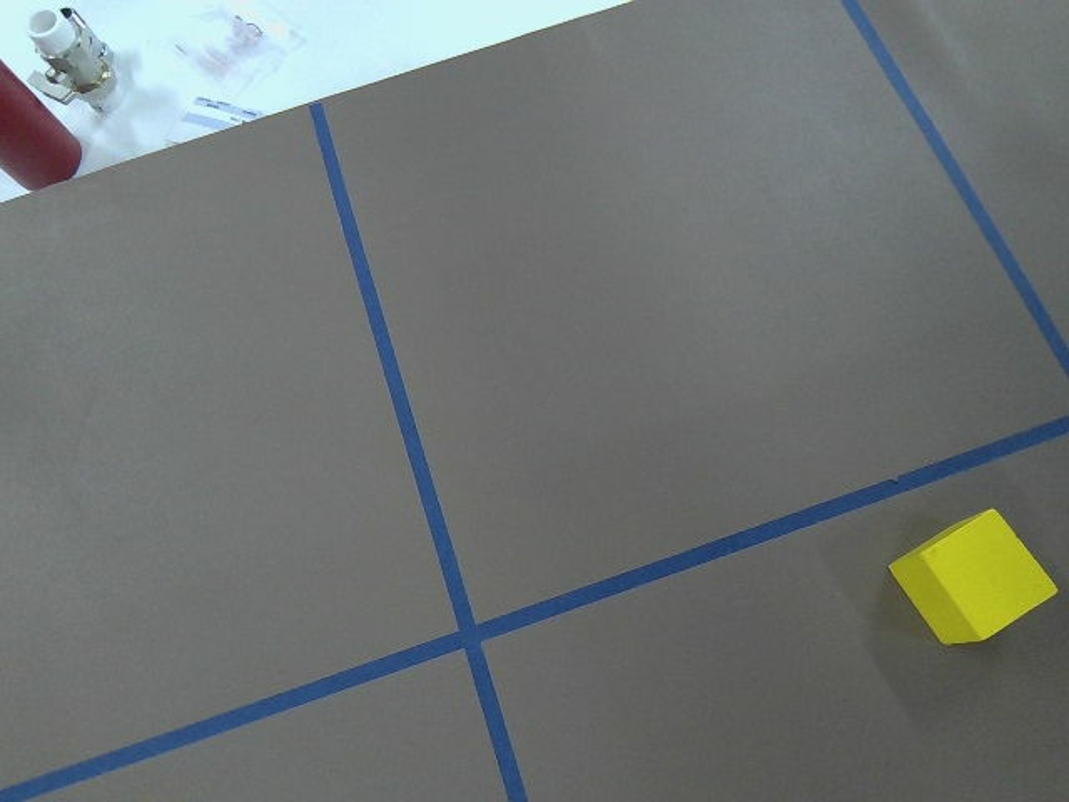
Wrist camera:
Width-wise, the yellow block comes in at 0.065 m.
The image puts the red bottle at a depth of 0.601 m.
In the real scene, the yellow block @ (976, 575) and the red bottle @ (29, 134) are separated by 0.719 m, point to point.
